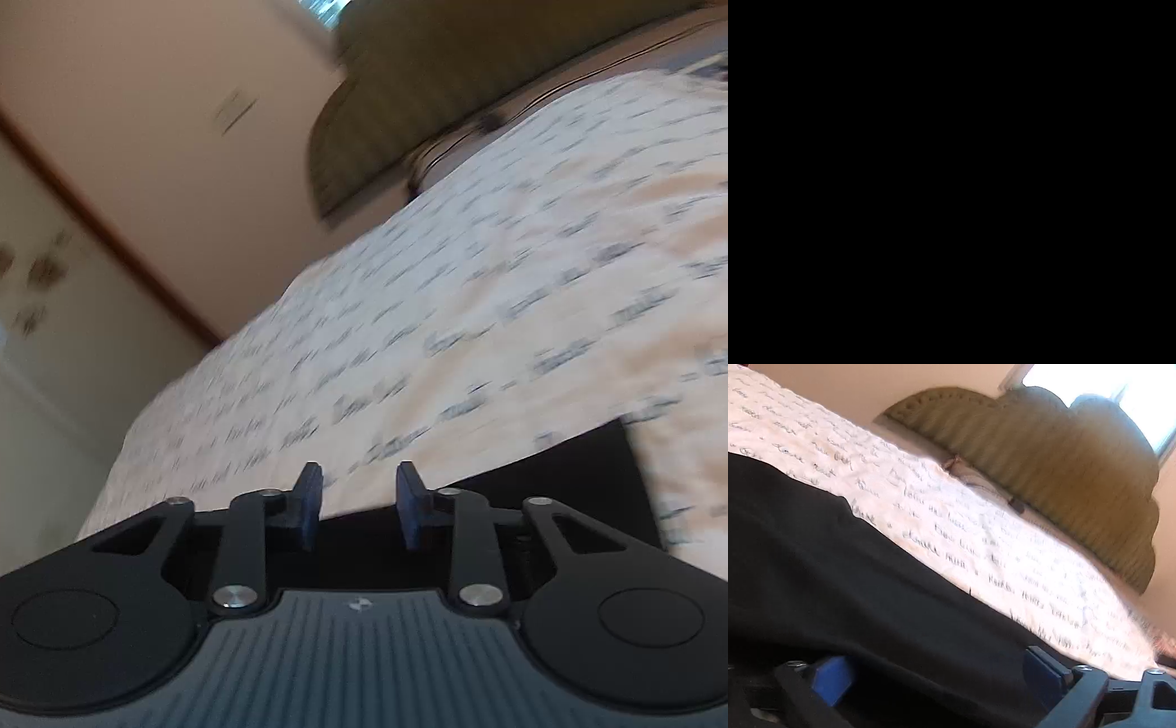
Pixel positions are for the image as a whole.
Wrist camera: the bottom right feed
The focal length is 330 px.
estimated depth of the black pants @ (x=753, y=525): 7.6 inches.
the olive padded headboard @ (x=1060, y=454) or the spot at pixel (x=939, y=478) farther away: The olive padded headboard @ (x=1060, y=454).
estimated depth of the spot at pixel (x=1136, y=568): 84.5 inches.
the spot at pixel (x=848, y=493) vs the spot at pixel (x=754, y=606) farther: The spot at pixel (x=848, y=493).
distance the olive padded headboard @ (x=1060, y=454) to the spot at pixel (x=848, y=493): 58.3 inches.
the spot at pixel (x=1138, y=451) z distance from camera: 66.3 inches.
depth of the spot at pixel (x=1058, y=517): 71.2 inches.
